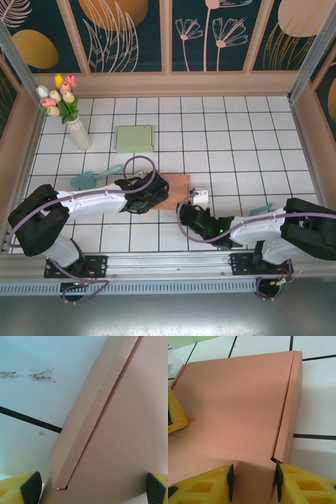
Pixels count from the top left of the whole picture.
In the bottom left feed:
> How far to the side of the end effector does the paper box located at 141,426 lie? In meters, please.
0.027 right
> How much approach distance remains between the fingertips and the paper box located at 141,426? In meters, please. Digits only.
0.006
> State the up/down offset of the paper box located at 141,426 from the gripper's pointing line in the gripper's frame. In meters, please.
0.033 up
